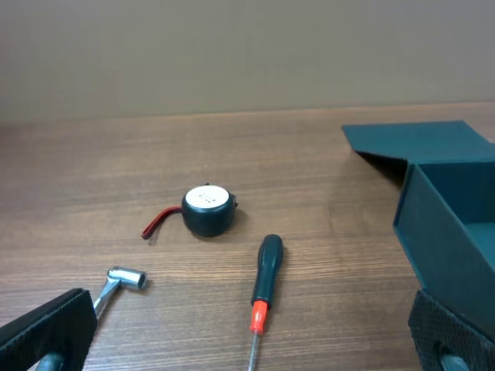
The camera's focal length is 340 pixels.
Question: How much space is there between your fingertips and the screwdriver? (in centimetres) Roughly is fine.
Answer: ~21cm

